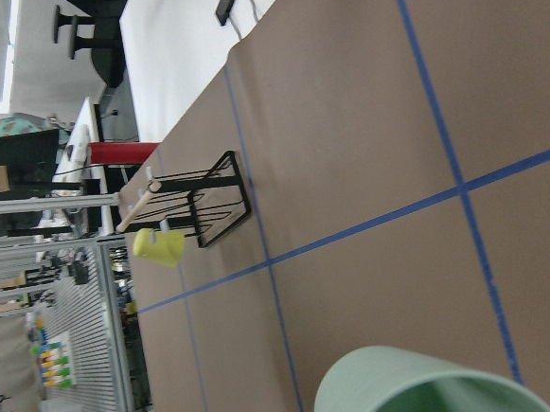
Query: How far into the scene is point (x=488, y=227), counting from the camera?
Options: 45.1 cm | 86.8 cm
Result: 45.1 cm
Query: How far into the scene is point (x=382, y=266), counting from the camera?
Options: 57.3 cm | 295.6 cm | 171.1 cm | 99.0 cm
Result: 57.3 cm
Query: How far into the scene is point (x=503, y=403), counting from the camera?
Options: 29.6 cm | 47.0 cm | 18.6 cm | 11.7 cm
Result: 18.6 cm
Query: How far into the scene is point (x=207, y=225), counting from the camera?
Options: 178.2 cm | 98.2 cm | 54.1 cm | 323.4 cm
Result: 98.2 cm
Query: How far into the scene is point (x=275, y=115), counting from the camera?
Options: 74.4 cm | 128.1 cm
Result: 74.4 cm
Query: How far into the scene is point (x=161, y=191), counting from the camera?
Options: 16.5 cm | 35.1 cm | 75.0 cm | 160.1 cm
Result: 75.0 cm
